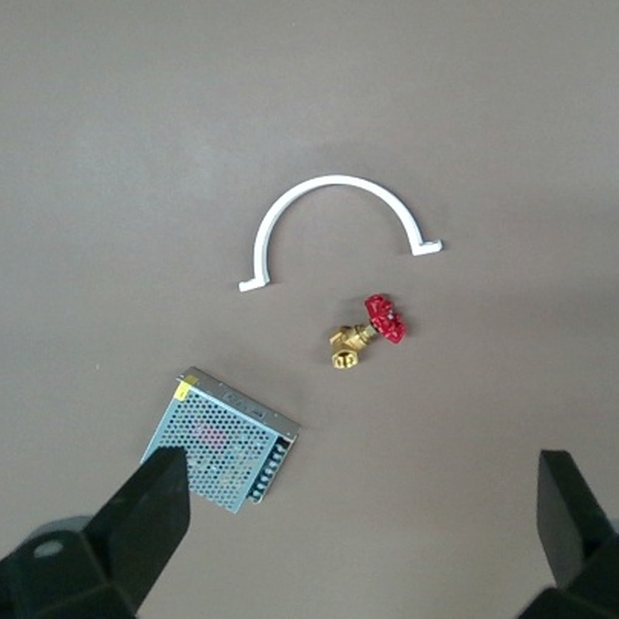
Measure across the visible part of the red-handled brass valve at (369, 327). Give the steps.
Actual size ≈ 7.3 cm
Edge pixels: (331, 347), (396, 313)
Size in the image = √((396 − 331)² + (347 − 313)²) = 73 px
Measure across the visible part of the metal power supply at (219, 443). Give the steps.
Actual size ≈ 12.3 cm
Edge pixels: (166, 414), (274, 474)
Size in the image = √((274 − 166)² + (474 − 414)²) = 124 px
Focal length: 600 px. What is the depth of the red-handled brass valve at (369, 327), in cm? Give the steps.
Depth = focal length × actual size ÷ size in the image = 600 × 7.3 ÷ 73 = 60.0 cm
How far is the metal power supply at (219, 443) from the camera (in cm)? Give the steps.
Depth = focal length × actual size ÷ size in the image = 600 × 12.3 ÷ 124 = 59.5 cm
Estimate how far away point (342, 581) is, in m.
0.635
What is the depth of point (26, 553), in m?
0.103
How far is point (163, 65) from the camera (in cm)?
57.7
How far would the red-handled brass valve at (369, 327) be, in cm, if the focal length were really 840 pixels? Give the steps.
Depth = focal length × actual size ÷ size in the image = 840 × 7.3 ÷ 73 = 84.0 cm
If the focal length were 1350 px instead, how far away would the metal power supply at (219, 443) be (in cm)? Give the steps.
Depth = focal length × actual size ÷ size in the image = 1350 × 12.3 ÷ 124 = 133.9 cm
